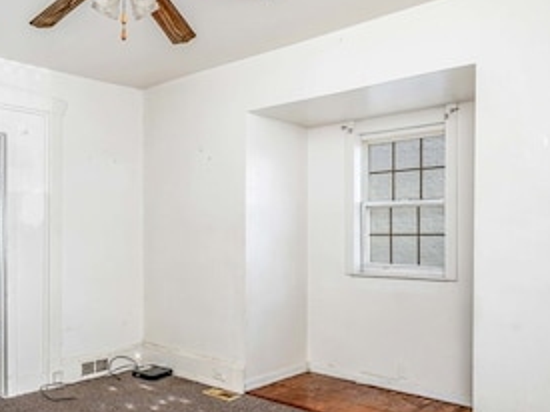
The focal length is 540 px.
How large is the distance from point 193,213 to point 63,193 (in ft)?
3.66

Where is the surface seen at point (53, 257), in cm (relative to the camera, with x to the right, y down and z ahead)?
(-186, 43, 427)

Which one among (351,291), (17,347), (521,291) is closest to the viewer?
(521,291)

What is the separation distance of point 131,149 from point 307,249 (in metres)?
1.86

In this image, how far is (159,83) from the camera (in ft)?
16.0

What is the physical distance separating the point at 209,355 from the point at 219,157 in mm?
1652

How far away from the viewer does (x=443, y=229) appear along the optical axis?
4395 mm

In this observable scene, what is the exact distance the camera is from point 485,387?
3.19 m

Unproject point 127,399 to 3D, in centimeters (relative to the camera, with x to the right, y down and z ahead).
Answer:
(-114, 147, 392)

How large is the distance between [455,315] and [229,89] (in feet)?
8.02

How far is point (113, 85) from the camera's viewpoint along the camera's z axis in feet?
15.7

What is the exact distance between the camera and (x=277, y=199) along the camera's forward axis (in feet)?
15.1

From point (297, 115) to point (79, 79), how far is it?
6.16ft

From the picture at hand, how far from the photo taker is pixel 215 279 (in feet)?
14.6

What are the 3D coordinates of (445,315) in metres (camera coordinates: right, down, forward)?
(1.23, 0.83, 4.26)

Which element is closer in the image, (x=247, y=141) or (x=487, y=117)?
(x=487, y=117)

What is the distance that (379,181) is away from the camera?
4756 millimetres

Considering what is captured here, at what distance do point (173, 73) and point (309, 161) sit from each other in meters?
1.42

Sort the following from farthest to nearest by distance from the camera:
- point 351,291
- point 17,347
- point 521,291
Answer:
point 351,291 > point 17,347 > point 521,291

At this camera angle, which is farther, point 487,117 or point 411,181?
point 411,181

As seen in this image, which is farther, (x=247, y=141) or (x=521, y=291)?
(x=247, y=141)

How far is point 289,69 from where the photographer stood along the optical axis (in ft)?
13.4

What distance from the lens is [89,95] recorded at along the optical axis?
15.1 ft
